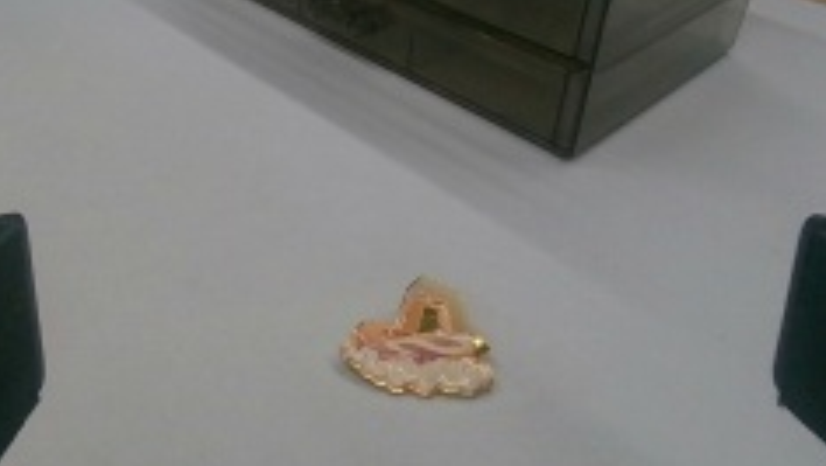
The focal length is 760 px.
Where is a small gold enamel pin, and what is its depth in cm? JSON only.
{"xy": [414, 355], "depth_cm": 19.3}
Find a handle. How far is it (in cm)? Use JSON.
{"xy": [334, 5], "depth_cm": 33.4}
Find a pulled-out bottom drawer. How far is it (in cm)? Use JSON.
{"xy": [509, 78], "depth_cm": 27.7}
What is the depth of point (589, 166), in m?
0.271
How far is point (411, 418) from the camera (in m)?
0.185
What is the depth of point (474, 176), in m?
0.265
